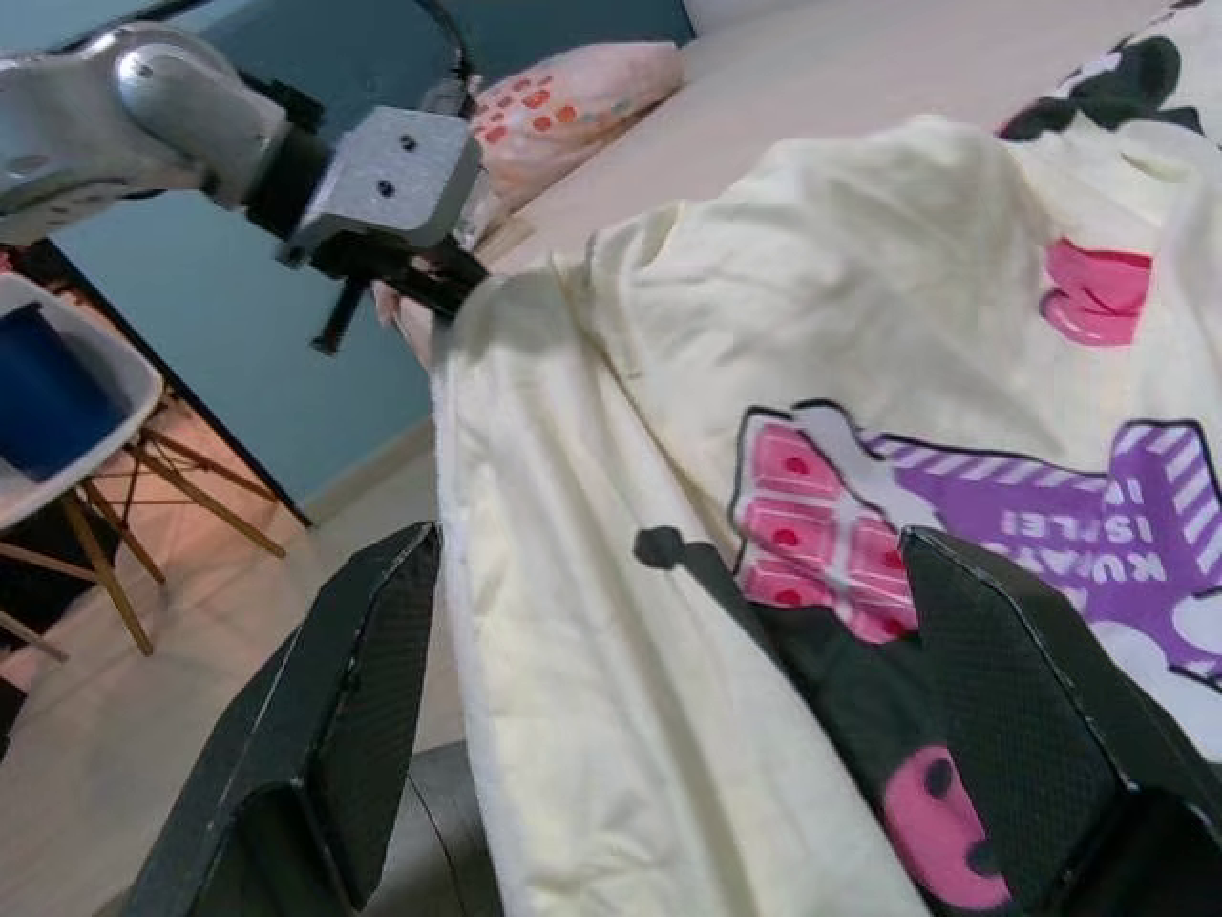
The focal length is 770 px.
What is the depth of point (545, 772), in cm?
22.5
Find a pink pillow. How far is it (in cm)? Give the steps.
Pixel: (548, 115)
Edges: (544, 61), (603, 144)
Size in pixels = √((603 - 544)² + (144 - 61)²) = 102 px
Real size ≈ 15.6 cm
Depth = focal length × real size / size in pixels = 770 × 15.6 / 102 = 117.8 cm
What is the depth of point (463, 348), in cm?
36.0
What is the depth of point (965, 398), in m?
0.290
